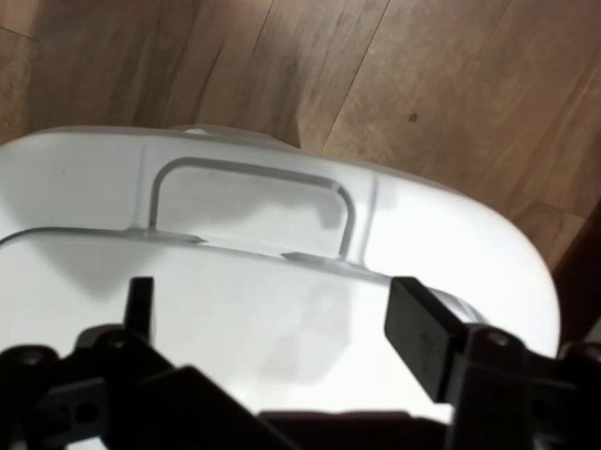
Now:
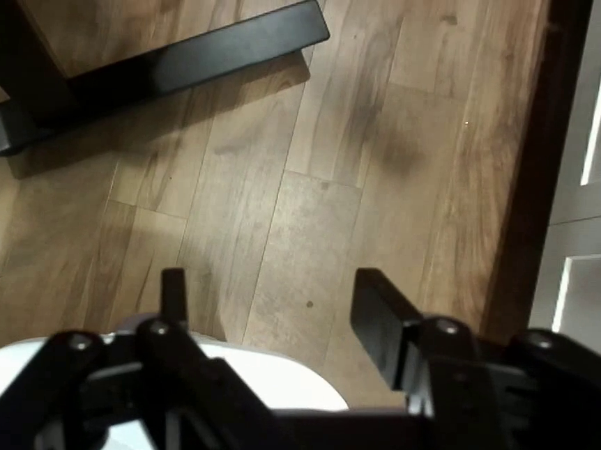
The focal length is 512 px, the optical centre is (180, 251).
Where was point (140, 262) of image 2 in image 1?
[210, 39]
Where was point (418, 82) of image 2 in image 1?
out of view
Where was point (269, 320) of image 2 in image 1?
[358, 132]
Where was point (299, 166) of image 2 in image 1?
out of view
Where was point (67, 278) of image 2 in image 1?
[119, 52]
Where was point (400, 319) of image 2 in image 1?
on the gripper
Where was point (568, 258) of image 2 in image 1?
out of view
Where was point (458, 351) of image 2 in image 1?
on the gripper
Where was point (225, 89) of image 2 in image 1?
out of view
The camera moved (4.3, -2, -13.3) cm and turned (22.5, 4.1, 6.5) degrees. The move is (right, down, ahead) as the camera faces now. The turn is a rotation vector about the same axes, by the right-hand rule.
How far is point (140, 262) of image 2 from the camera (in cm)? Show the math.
Same point in image 1: (210, 39)
Lens distortion: small
Corrected for the turn = (210, 39) rotated by (-22.5, -4.1, -6.5) degrees = (161, 251)
Disparity in x = 161 − 140 = 21 px
Pixels from centre = 161 − 180 = -19 px
Depth = (focal length × move right − pixels from centre × move ahead) ÷ disparity = (512 × 4.3 − (-19) × (-13.3)) ÷ 21 = (2201.6 − 252.7) ÷ 21 = 1948.9 ÷ 21 = 92.8 cm
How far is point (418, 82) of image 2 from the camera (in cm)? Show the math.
Same point in image 1: out of view, so can't triangulate
Estimated depth ≈ 96.9 cm
